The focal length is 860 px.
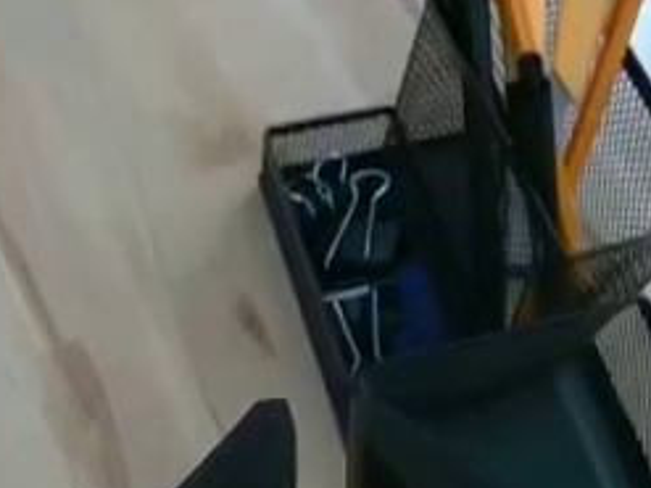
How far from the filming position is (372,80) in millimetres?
392

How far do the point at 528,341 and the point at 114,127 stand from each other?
0.618 feet

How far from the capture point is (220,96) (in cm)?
37.6

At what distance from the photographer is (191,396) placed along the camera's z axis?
0.310 meters

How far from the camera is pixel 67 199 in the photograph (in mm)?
341

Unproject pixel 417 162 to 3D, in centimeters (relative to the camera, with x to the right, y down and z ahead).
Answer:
(3.4, -3.0, 32.8)

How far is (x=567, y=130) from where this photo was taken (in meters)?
0.292

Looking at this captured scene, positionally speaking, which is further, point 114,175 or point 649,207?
point 114,175

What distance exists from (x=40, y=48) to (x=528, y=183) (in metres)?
0.223

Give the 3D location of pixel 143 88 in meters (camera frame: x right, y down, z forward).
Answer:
(-0.079, -0.067, 0.372)

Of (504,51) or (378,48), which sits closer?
(504,51)

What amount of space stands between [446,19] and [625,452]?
6.57 inches

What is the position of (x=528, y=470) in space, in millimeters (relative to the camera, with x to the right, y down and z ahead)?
(73, 82, 312)

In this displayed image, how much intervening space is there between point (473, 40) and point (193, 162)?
0.133 m

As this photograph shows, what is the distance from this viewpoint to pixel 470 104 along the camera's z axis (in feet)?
0.928

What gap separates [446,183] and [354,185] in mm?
40

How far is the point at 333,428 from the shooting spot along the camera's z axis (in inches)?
12.26

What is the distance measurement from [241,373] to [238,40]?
0.520 feet

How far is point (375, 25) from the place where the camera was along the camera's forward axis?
407mm

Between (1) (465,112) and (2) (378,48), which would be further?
(2) (378,48)

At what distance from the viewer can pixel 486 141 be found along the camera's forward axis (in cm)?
28.0
